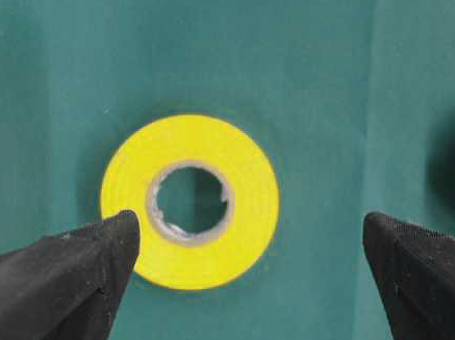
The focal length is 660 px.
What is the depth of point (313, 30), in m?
0.295
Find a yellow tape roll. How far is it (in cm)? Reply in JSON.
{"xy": [179, 260], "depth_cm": 28.4}
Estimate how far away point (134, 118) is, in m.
0.295
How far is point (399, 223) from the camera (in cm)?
14.5
